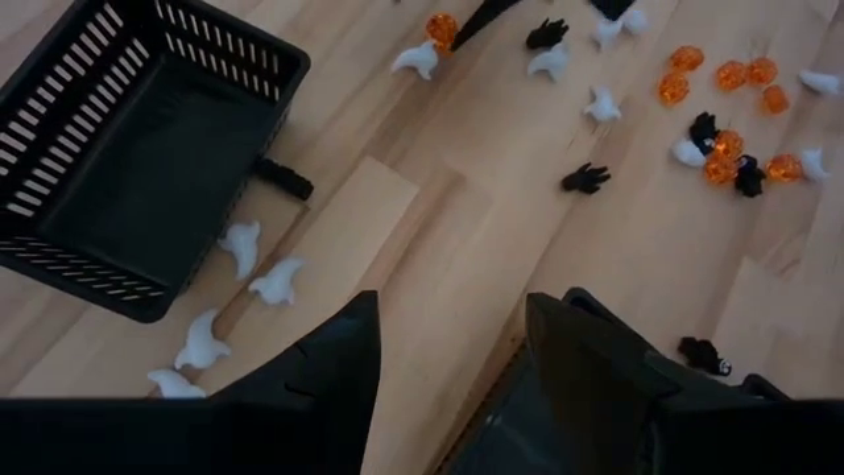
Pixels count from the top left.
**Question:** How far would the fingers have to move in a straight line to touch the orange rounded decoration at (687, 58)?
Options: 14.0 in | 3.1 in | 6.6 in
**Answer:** 14.0 in

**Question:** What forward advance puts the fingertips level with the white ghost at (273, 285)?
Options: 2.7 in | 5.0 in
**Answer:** 5.0 in

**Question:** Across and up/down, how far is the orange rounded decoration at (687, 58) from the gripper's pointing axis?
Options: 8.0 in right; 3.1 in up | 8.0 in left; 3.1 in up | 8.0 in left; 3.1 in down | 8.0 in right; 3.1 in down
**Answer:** 8.0 in right; 3.1 in up

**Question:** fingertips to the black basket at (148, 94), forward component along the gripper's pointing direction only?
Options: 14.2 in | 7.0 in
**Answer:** 7.0 in

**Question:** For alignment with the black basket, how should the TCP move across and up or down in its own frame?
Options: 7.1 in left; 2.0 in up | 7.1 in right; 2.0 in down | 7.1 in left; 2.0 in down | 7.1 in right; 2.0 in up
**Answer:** 7.1 in left; 2.0 in up

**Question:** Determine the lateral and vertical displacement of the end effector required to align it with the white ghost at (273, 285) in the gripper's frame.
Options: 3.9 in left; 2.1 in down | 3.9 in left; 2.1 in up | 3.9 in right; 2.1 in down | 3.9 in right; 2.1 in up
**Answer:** 3.9 in left; 2.1 in down

